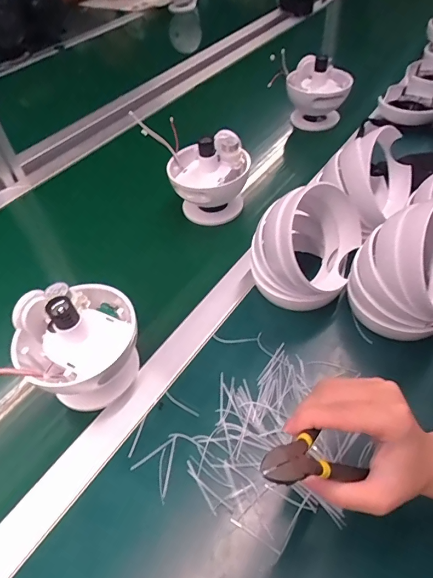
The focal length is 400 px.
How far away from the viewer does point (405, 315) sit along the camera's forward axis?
1.336 feet

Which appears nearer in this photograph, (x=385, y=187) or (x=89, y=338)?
(x=89, y=338)

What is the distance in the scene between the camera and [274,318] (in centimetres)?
47.1

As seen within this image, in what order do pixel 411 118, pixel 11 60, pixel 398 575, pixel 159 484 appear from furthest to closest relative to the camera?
pixel 11 60 → pixel 411 118 → pixel 159 484 → pixel 398 575

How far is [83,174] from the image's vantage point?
2.691 feet

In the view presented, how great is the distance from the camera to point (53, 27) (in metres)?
1.181

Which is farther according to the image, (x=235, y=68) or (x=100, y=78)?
(x=100, y=78)

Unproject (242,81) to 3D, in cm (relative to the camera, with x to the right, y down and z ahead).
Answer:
(5.3, -41.9, 80.8)

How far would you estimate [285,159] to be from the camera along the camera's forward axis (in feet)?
2.892

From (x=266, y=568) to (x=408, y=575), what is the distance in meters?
0.107

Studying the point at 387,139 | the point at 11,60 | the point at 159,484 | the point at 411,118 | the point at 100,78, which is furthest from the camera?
the point at 100,78

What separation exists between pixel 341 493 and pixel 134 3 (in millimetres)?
1763

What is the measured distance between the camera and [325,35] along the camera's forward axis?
1.510 m

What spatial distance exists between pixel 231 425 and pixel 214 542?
0.320 feet

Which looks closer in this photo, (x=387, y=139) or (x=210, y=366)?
(x=210, y=366)

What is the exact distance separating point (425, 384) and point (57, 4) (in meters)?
1.411

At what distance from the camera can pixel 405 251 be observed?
400 mm

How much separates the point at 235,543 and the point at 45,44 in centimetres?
136.2

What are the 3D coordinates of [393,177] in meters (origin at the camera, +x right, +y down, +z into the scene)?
(0.240, -0.151, 0.543)

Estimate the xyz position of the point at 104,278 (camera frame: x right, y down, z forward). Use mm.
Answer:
(-262, -24, 940)

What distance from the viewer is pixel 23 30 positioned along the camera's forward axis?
1.139m

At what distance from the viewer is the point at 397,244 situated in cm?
40.6

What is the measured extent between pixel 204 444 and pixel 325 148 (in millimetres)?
670
